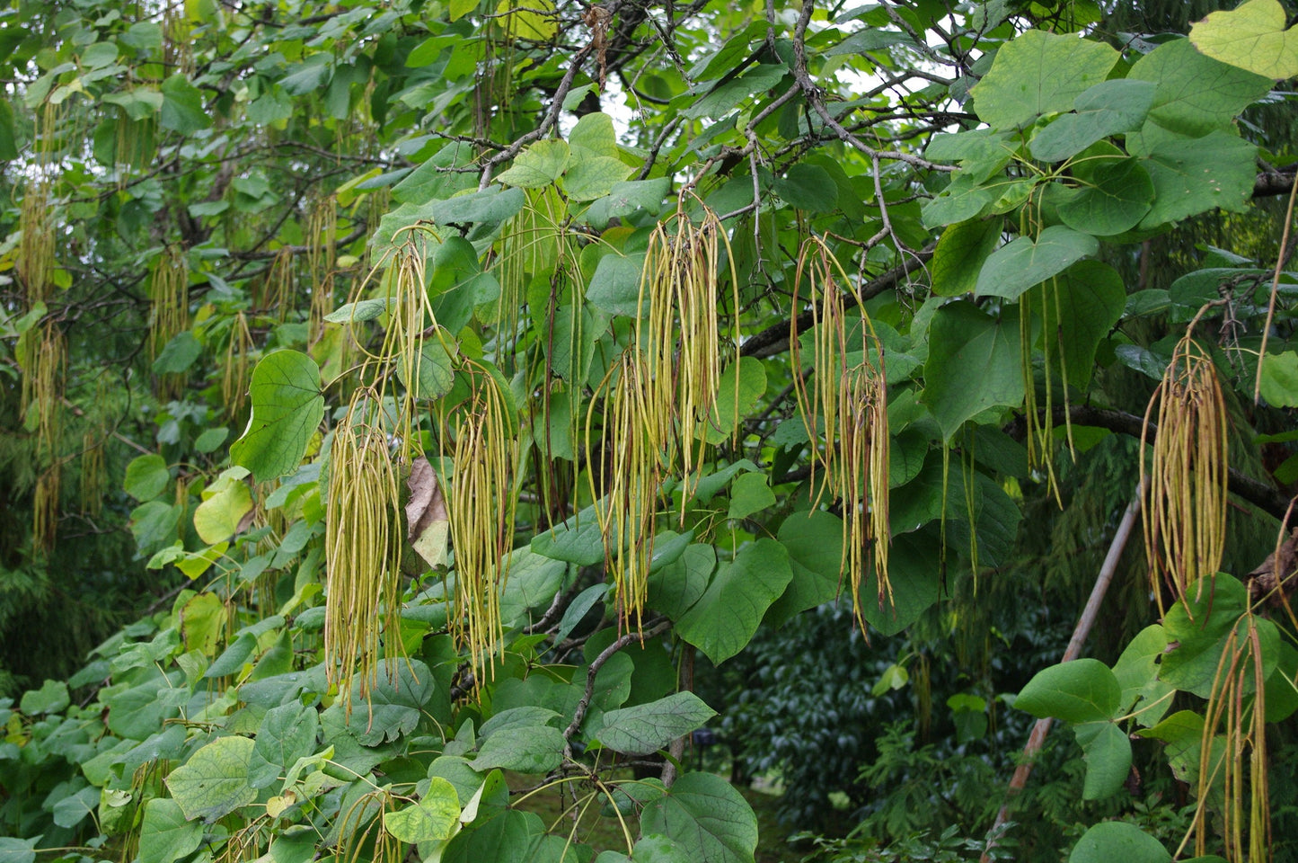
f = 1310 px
Looking through the camera, the leaf with brown spot at (426, 513) is about 1.30 meters away.
